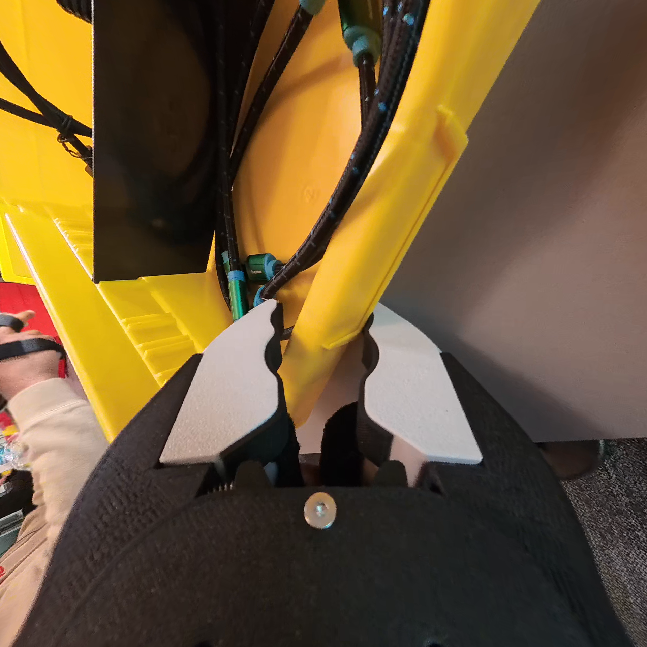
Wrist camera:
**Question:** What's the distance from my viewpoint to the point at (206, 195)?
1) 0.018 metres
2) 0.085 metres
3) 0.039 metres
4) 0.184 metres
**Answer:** 4) 0.184 metres

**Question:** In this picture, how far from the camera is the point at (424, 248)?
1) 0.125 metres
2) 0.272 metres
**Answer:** 1) 0.125 metres

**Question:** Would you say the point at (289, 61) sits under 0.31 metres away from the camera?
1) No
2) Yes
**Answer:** 2) Yes

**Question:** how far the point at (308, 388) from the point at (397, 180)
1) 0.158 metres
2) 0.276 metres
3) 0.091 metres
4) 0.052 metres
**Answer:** 3) 0.091 metres

